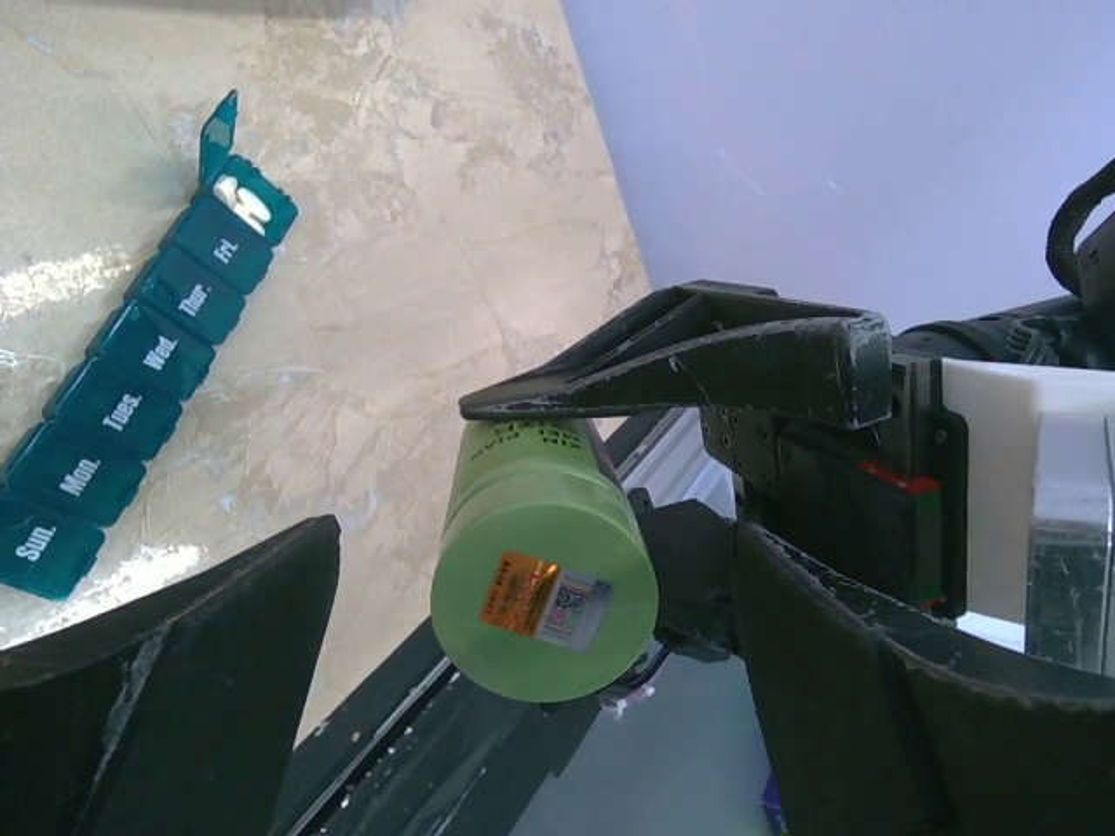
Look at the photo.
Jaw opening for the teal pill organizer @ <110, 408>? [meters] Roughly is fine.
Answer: Approximately 0.03 m
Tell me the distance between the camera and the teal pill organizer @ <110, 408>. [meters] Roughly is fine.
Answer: Approximately 0.26 m
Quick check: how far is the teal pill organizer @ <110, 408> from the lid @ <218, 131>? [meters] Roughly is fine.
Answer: Approximately 0.12 m
